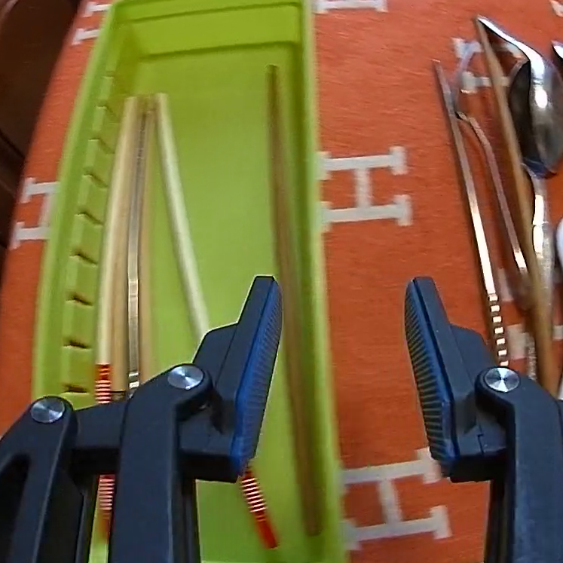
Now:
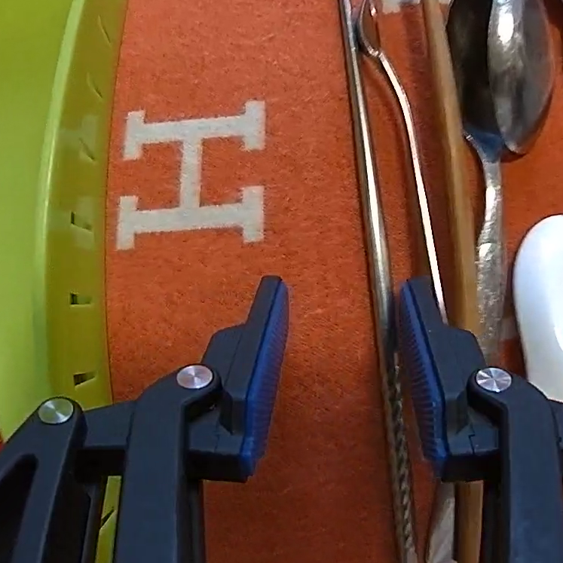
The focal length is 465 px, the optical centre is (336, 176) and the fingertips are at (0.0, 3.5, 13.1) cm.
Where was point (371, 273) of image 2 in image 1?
[476, 242]
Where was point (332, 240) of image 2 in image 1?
[452, 224]
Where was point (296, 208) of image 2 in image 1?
[429, 206]
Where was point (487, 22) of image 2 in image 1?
[529, 96]
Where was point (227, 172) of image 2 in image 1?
[385, 187]
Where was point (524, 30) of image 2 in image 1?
[552, 99]
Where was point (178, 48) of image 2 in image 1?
[343, 113]
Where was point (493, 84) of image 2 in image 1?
[535, 133]
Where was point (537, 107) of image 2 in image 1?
[562, 146]
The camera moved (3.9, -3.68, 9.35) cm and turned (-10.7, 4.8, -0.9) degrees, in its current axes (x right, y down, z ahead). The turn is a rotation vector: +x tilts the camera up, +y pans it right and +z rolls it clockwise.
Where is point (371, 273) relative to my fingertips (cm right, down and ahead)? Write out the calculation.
Match in image 1: (476, 242)
Lens distortion: small
With the camera's turn undone = (476, 242) rotated by (10.7, -4.8, 0.9) degrees = (433, 156)
Disparity in y = 156 − 273 = -117 px
Pixels from centre = 156 − 176 = -20 px
Depth = (focal length × move down − pixels from centre × move ahead) / disparity = (465 × (-3.68) − (-20) × 9.35) / (-117) = (-1711.2 − (-187)) / (-117) = -1524.2 / (-117) = 13.0 cm
Right of the camera = (x − centre x) × depth / focal length = (371 − 336) × 13.0 / 465 = 1.0 cm
Down from the camera = (y − centre y) × depth / focal length = (273 − 176) × 13.0 / 465 = 2.7 cm
From the fingertips = (right, down, depth) − fingertips = (1.0, 2.7, 13.0) − (0.0, 3.5, 13.1) = (1.0, -0.8, -0.1) cm
Between the fingers? yes
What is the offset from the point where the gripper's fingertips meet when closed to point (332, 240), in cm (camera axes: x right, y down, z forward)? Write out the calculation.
Match in image 1: (452, 224)
Lens distortion: small
With the camera's turn undone = (452, 224) rotated by (10.7, -4.8, 0.9) degrees = (411, 138)
Disparity in y = 138 − 240 = -102 px
Pixels from centre = 138 − 176 = -38 px
Depth = (focal length × move down − pixels from centre × move ahead) / disparity = (465 × (-3.68) − (-38) × 9.35) / (-102) = (-1711.2 − (-355.3)) / (-102) = -1355.9 / (-102) = 13.3 cm
Right of the camera = (x − centre x) × depth / focal length = (332 − 336) × 13.3 / 465 = -0.1 cm
Down from the camera = (y − centre y) × depth / focal length = (240 − 176) × 13.3 / 465 = 1.8 cm
From the fingertips = (right, down, depth) − fingertips = (-0.1, 1.8, 13.3) − (0.0, 3.5, 13.1) = (-0.1, -1.7, 0.2) cm
Between the fingers? maybe
